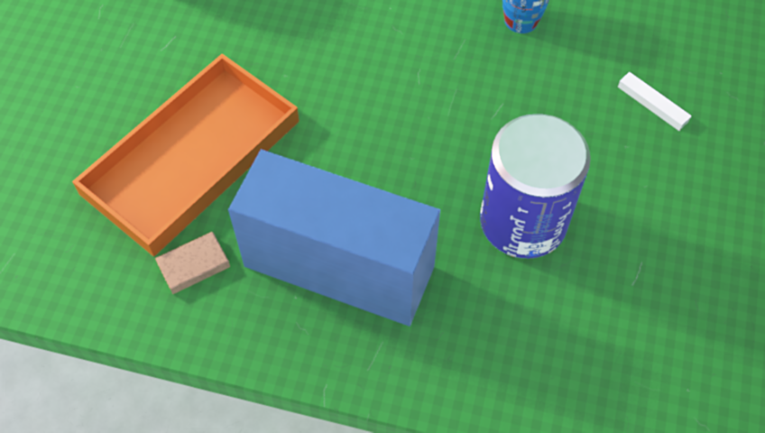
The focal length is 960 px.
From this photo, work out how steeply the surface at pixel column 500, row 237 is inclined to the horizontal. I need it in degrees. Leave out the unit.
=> 90
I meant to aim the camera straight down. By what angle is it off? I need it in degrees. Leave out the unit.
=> 29
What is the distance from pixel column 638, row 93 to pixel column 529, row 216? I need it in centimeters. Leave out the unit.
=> 21.4
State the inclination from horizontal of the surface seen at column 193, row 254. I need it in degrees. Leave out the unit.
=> 0
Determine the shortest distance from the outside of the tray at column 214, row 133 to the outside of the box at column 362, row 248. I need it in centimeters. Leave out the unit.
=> 4.6
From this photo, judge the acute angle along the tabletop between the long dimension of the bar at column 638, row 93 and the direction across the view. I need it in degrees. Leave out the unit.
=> 45
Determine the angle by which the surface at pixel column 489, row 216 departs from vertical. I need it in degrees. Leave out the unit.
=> 0
